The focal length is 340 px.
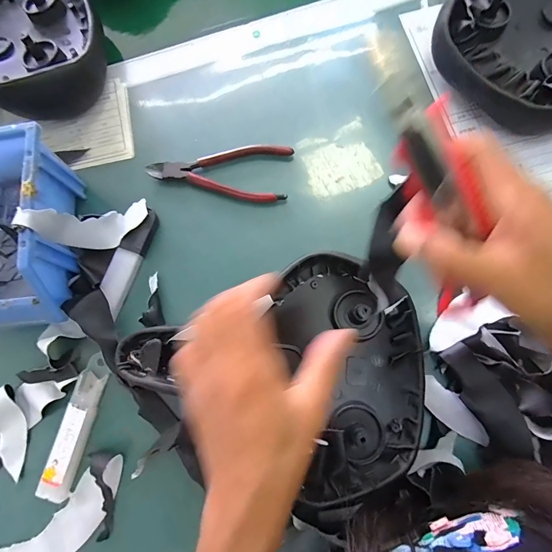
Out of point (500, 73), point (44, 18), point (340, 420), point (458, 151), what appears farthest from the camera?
point (44, 18)

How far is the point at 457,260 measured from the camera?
185mm

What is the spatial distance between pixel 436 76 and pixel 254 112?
21.0 cm

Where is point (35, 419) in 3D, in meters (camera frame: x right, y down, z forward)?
(-0.229, 0.137, 0.324)

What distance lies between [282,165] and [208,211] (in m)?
0.096

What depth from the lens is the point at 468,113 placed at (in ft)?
1.223

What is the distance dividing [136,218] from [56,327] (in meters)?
0.133

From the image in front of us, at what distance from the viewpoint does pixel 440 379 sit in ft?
1.019

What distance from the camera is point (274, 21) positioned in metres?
0.424

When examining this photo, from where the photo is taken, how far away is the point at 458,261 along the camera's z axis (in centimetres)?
18.5

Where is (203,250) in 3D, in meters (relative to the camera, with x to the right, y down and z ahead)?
(-0.077, -0.027, 0.361)

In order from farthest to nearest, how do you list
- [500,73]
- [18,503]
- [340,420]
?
[500,73], [18,503], [340,420]

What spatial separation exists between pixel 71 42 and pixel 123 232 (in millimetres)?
235

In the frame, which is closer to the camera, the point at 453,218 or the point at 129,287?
the point at 453,218

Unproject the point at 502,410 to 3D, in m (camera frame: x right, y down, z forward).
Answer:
(0.188, 0.112, 0.282)

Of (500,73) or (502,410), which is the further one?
(500,73)

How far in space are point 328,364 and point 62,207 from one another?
31.2 centimetres

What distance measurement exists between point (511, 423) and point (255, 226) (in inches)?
11.43

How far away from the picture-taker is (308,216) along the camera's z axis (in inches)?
14.26

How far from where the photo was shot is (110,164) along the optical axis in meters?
0.386

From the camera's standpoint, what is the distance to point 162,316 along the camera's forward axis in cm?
33.7

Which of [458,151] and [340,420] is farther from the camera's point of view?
[340,420]

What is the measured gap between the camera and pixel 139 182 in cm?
37.0
